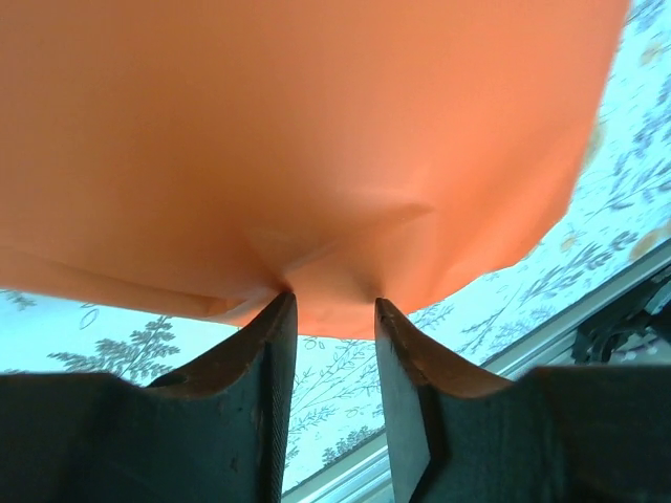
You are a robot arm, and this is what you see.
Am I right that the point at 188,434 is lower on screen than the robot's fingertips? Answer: Yes.
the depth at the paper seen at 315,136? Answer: In this image, the depth of the paper seen at 315,136 is roughly 12.7 cm.
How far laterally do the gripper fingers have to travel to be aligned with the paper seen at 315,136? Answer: The off-center distance of the paper seen at 315,136 from the gripper centerline is 0.7 cm to the left.
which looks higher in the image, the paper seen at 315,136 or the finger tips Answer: In the image, the paper seen at 315,136 appears higher than the finger tips.
